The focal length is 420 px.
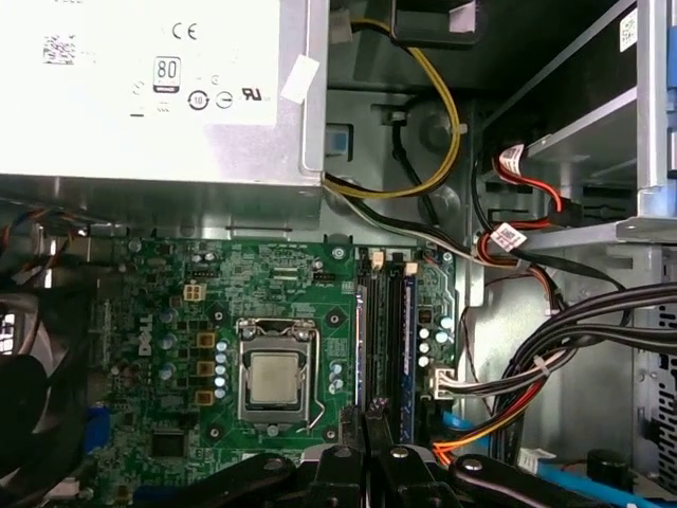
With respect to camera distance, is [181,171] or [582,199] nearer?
[181,171]

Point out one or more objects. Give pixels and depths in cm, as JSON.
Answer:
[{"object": "green motherboard", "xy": [149, 306], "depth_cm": 26.9}]

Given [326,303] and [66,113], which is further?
[326,303]

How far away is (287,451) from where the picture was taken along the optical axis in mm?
271

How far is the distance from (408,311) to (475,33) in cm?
16.3

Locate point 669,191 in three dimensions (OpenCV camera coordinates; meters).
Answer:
(0.111, -0.023, 0.139)

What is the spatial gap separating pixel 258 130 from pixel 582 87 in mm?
143

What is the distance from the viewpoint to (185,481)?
0.877ft

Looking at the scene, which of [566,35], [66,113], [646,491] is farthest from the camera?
[646,491]

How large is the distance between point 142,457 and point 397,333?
18.2 centimetres

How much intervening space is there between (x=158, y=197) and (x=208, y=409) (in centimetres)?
16.0

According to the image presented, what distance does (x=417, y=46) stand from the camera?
0.472 ft

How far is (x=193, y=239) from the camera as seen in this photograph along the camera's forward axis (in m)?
0.27

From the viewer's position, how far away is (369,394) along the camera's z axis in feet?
0.89

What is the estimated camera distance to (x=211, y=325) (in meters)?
0.27

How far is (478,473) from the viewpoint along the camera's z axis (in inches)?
4.17

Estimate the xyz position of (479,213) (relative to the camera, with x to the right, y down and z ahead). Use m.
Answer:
(0.076, -0.025, 0.223)

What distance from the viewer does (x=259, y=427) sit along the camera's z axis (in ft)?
0.88
